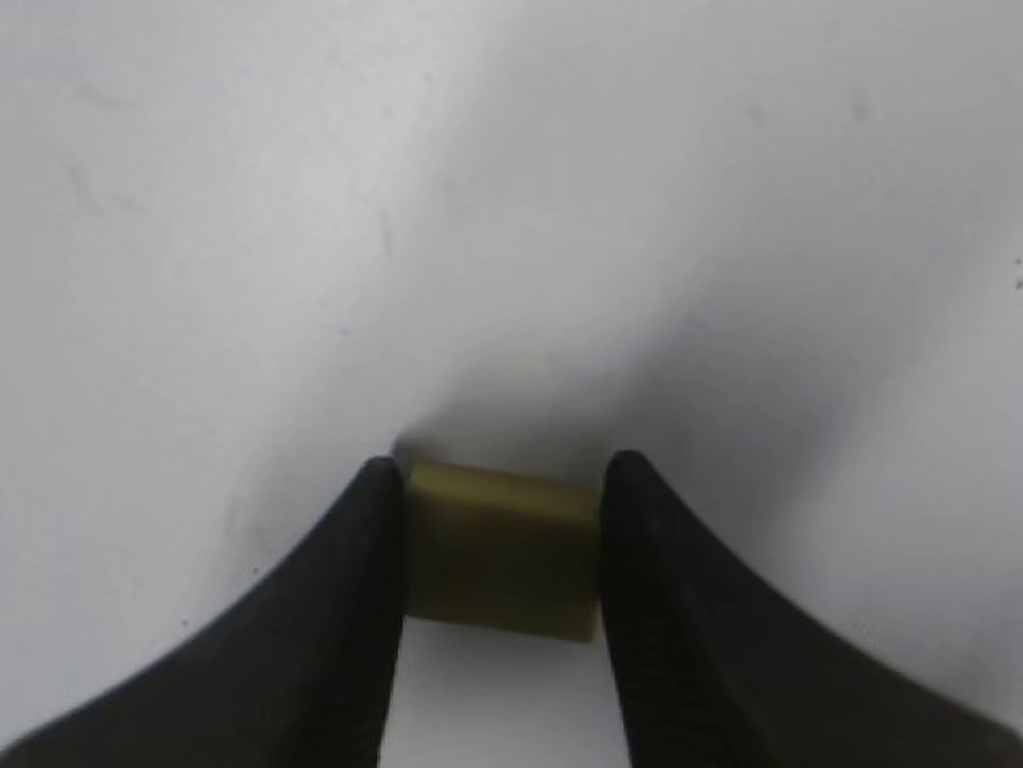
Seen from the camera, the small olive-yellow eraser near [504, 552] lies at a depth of 4.2 in.
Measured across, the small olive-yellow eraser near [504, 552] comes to 1.0 in.
